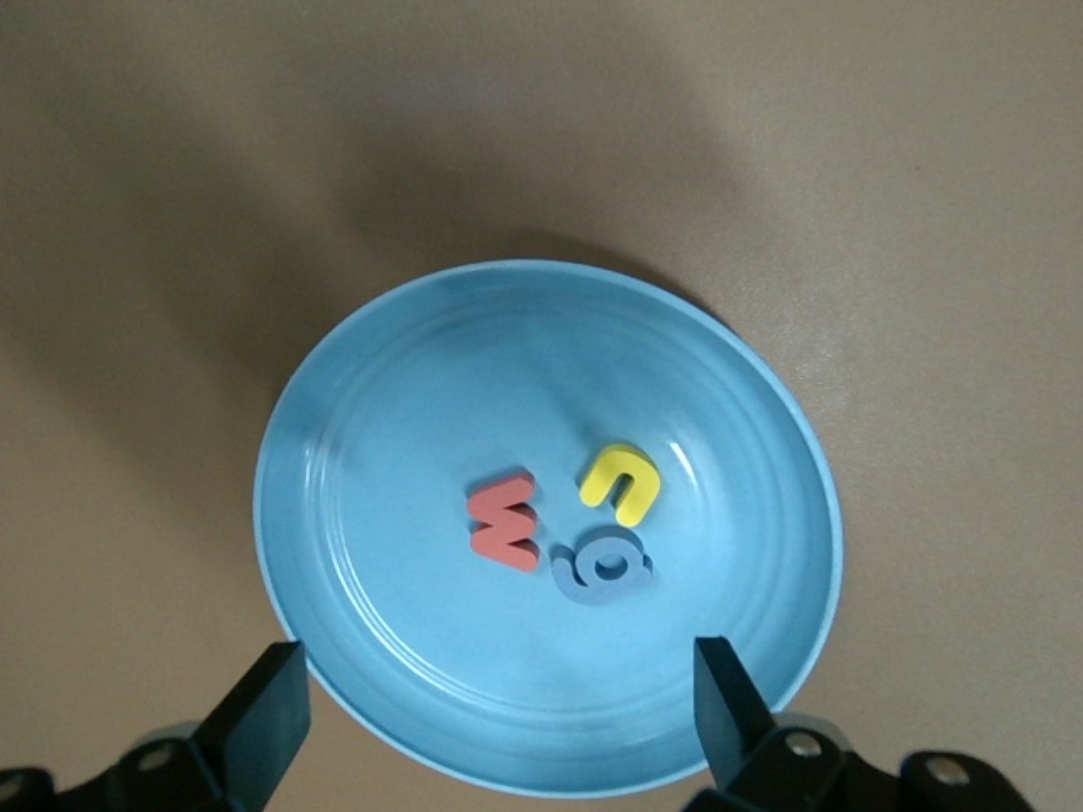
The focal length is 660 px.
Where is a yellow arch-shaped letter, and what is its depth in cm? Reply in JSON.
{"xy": [618, 460], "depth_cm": 21.8}
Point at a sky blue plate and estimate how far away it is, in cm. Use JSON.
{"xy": [486, 371], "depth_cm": 22.0}
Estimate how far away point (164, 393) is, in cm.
24.7
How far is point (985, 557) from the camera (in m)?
0.221
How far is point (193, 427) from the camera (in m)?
0.249
